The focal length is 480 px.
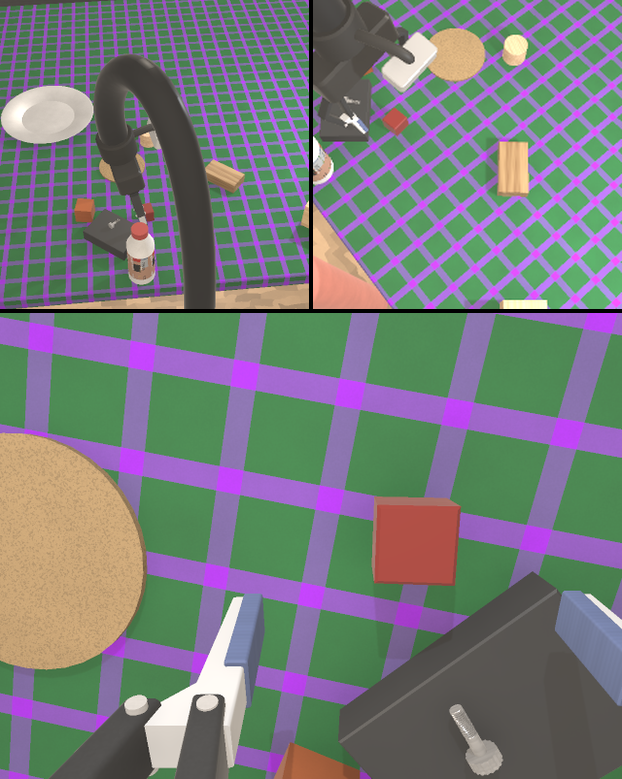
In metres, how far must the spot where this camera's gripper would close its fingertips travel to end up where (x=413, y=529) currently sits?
0.029

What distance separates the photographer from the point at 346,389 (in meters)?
0.181

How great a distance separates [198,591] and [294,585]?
1.63 inches

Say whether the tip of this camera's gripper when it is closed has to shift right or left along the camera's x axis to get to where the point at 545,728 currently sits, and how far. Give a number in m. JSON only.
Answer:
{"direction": "right", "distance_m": 0.055}

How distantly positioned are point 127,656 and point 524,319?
20.8cm

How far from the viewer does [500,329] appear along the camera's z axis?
0.172 metres

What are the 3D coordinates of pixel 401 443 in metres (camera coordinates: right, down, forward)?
(0.034, -0.039, 0.183)

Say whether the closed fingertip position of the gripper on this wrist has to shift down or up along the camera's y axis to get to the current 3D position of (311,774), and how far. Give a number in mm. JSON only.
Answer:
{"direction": "down", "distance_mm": 75}

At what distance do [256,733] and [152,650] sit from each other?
5.9 cm

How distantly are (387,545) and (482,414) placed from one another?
6.4 centimetres

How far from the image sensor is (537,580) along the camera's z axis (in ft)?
0.588

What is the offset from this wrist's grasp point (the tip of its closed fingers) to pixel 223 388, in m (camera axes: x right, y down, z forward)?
(-0.065, -0.082, 0.034)

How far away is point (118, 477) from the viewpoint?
0.642 ft

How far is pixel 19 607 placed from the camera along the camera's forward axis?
0.681 feet

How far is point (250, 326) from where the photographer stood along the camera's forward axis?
0.179 metres

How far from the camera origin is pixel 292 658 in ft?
0.675

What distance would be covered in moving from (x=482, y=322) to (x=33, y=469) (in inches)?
7.17

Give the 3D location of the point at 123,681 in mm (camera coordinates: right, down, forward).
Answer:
(-85, 61, 215)

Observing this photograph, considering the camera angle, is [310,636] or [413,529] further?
[310,636]

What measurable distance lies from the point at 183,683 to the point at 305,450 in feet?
0.380

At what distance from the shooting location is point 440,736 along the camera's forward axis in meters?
0.181

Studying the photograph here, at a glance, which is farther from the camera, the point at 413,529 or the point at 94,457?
the point at 94,457

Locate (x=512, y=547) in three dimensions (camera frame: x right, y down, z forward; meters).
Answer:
(0.079, 0.001, 0.188)

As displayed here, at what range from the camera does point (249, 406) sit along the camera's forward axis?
18.5 cm
